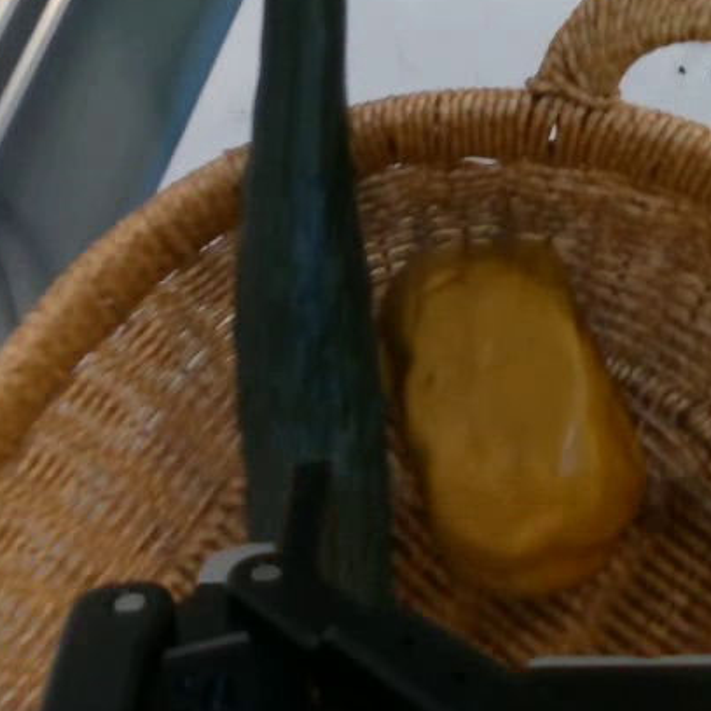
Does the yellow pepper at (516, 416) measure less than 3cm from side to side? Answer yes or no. No
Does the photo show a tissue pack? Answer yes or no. No
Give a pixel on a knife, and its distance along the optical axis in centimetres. No knife in this image
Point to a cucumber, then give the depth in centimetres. (306, 240), 24.2cm
